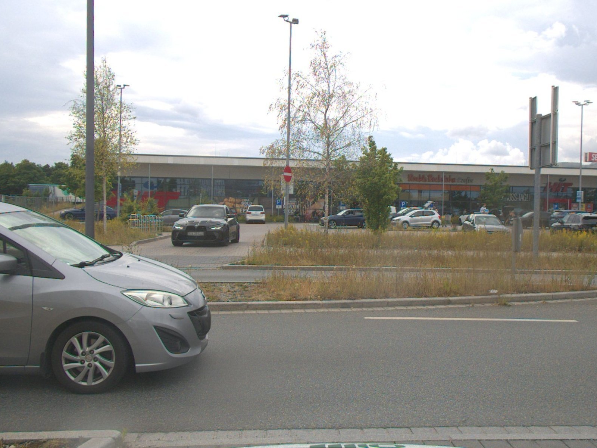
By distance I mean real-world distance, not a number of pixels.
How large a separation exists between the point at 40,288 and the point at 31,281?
0.11 meters

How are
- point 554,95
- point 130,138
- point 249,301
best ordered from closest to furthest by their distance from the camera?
point 249,301
point 554,95
point 130,138

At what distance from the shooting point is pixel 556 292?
10.2m

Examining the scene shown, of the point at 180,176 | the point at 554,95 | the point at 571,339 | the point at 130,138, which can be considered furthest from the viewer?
the point at 180,176

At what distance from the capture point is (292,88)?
24.7m

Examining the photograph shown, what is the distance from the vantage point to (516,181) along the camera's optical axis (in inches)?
2865

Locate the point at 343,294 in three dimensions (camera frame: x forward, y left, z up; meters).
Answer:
(9.40, -0.70, -1.04)

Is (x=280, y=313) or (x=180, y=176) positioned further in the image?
(x=180, y=176)

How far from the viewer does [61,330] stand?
16.9ft

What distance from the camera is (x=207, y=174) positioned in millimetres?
68058

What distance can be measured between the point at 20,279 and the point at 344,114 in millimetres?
19556

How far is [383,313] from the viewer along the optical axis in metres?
8.72

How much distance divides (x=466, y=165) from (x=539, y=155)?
51879 mm

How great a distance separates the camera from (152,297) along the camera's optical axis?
5.54 meters

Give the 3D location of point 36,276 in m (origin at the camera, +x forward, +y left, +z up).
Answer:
(5.17, 2.20, -0.42)

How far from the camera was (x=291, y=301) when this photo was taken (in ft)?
29.5

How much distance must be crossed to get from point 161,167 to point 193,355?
2481 inches

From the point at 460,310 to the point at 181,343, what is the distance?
4353 millimetres

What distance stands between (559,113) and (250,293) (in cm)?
1061

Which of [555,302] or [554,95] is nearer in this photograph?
[555,302]

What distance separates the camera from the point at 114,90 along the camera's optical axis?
23.5 m

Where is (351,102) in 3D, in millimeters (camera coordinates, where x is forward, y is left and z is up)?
(23802, -2107, 4584)

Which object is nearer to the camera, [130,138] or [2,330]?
[2,330]
